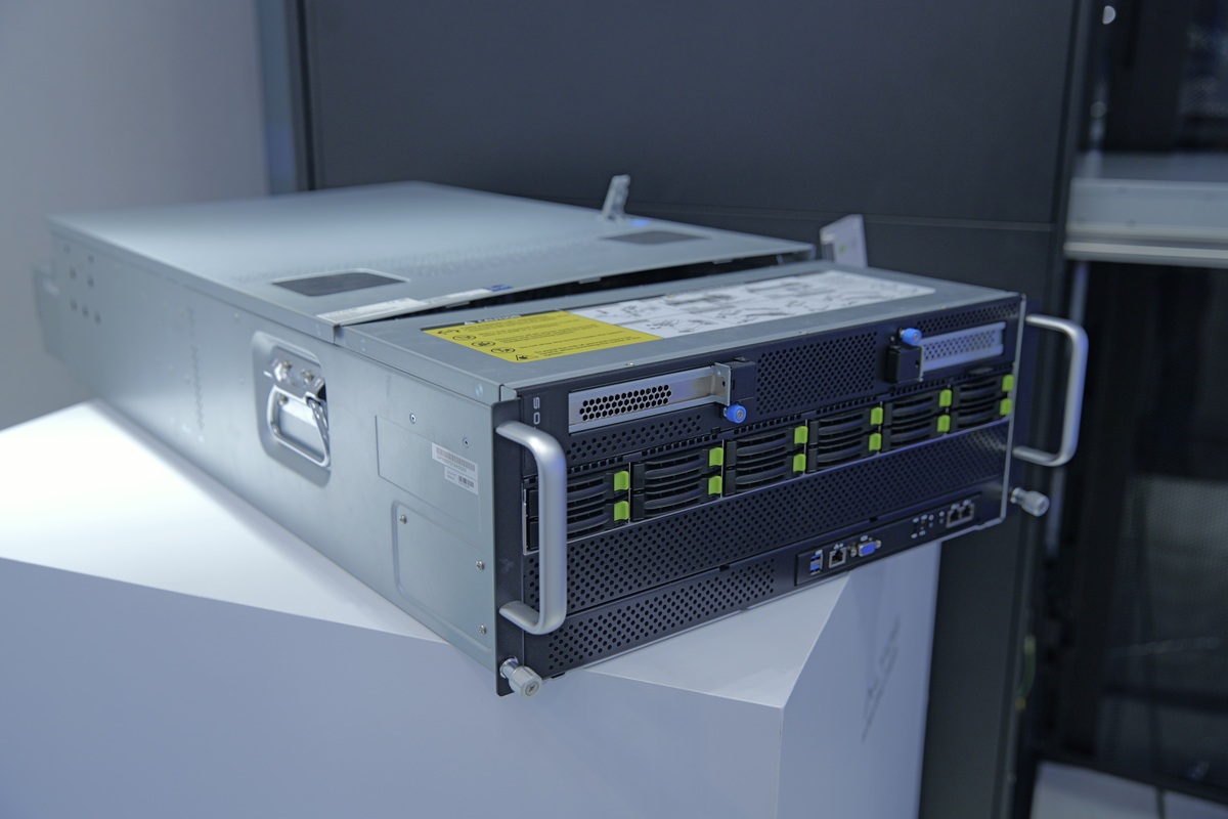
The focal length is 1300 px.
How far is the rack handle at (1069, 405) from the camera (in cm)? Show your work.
Edges: (1058, 317), (1044, 466)
Actual size ≈ 11.0 cm
Size in the image = √((1058 − 1044)² + (466 − 317)²) = 150 px
Distance from the camera = focal length × actual size / size in the image = 1300 × 11.0 / 150 = 95.3 cm
